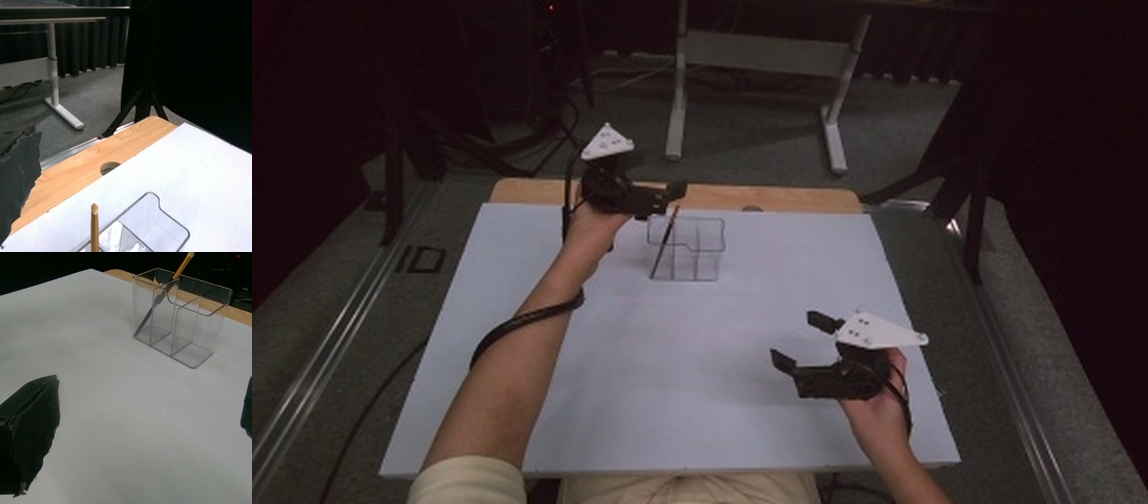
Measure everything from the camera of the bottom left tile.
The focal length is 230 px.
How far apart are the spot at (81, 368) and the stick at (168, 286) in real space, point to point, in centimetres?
About 17.5 centimetres.

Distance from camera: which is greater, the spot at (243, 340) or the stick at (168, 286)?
The spot at (243, 340).

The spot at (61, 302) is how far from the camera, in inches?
About 19.3 inches.

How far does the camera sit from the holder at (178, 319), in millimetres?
About 304 millimetres.

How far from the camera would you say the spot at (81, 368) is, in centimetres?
About 33.7 centimetres.

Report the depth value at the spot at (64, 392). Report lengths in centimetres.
About 30.1 centimetres.

